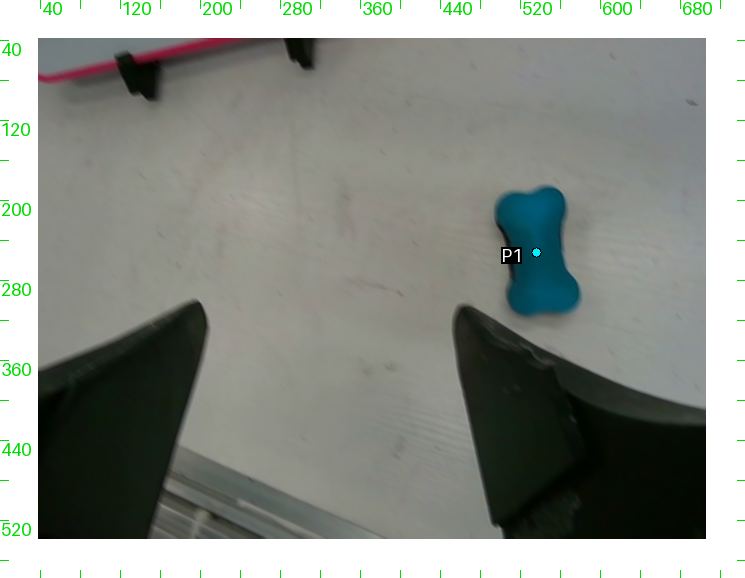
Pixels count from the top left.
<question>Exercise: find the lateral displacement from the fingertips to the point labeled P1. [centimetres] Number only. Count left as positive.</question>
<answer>-11.3</answer>
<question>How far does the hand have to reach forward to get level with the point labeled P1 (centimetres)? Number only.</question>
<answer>9.0</answer>
